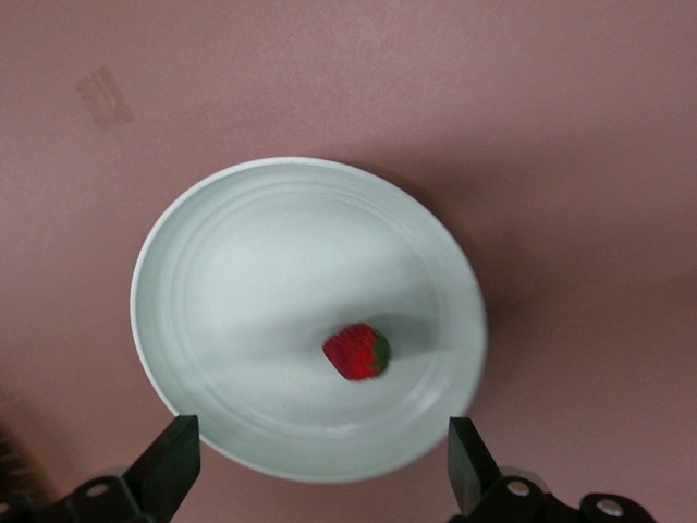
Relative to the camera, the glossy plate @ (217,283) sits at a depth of 250 mm.
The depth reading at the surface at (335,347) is 236 mm.
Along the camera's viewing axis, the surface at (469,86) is 206 mm out.
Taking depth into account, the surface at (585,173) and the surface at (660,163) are 35 mm apart.
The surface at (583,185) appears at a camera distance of 216 mm.
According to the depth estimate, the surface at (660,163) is 208 mm from the camera.
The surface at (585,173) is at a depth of 214 mm.
